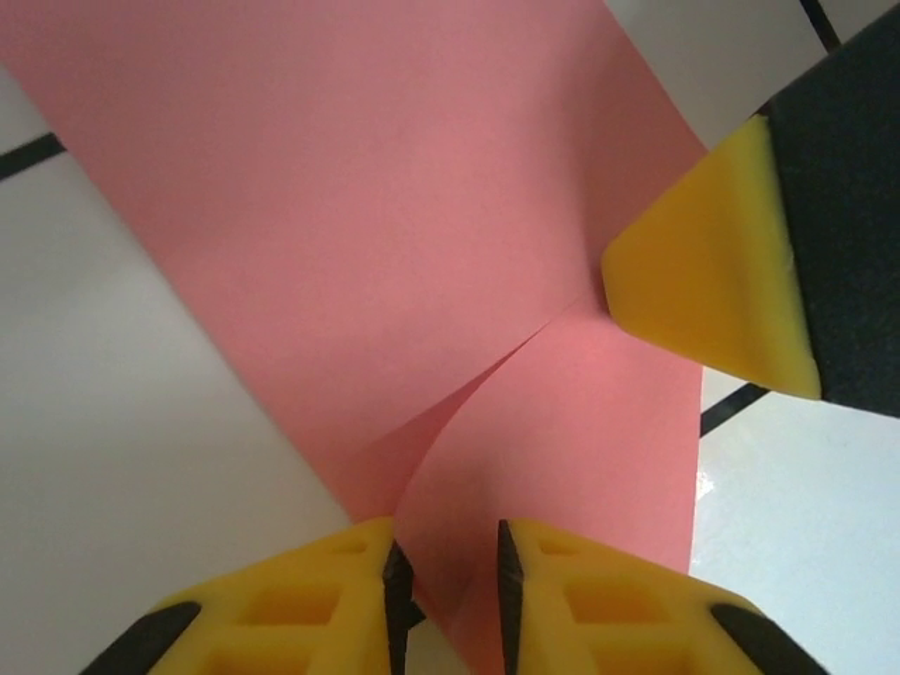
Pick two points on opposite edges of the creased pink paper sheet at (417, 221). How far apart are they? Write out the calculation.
Actual size ≈ 9.6 cm
Edges: (230, 362), (638, 56)
Size in pixels = sqrt((638 - 230)^2 + (362 - 56)^2) = 510 px
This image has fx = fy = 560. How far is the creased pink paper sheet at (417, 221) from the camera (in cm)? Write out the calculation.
Distance from the camera = focal length * actual size / size in pixels = 560 * 9.6 / 510 = 10.5 cm
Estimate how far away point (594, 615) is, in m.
0.072
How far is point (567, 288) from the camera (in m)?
0.104
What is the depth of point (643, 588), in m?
0.068
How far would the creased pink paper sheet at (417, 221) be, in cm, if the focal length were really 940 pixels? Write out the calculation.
Distance from the camera = focal length * actual size / size in pixels = 940 * 9.6 / 510 = 17.7 cm
